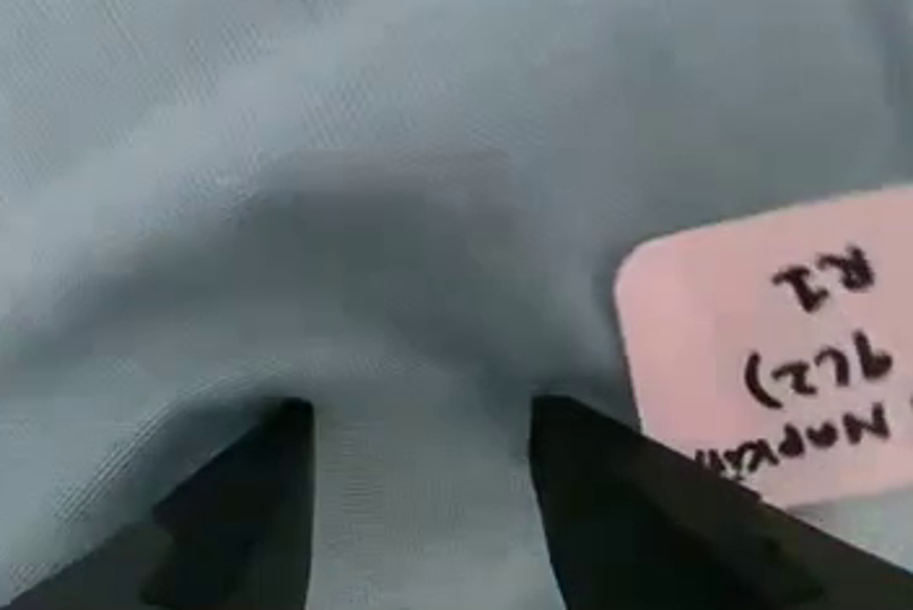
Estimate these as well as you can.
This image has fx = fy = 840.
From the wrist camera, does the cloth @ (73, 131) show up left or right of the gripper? I'm going with left.
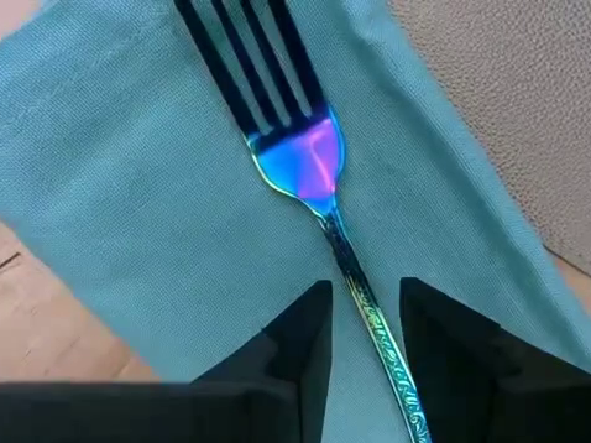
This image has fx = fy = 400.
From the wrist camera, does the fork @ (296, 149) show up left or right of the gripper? I'm going with left.
